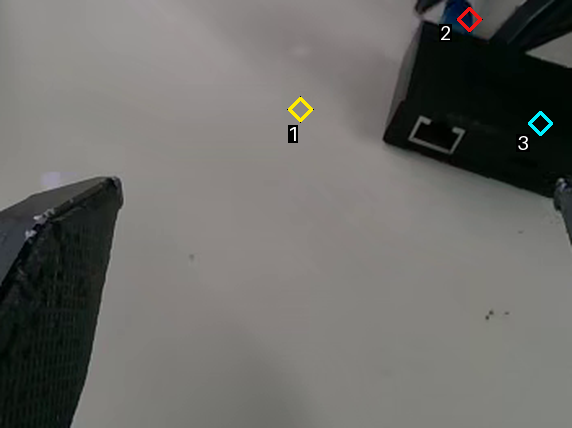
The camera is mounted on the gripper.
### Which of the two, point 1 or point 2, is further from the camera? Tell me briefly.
That's point 2.

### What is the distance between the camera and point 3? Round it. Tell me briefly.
Depth: 20 centimetres.

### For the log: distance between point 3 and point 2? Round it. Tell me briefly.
Around 6 centimetres, point to point.

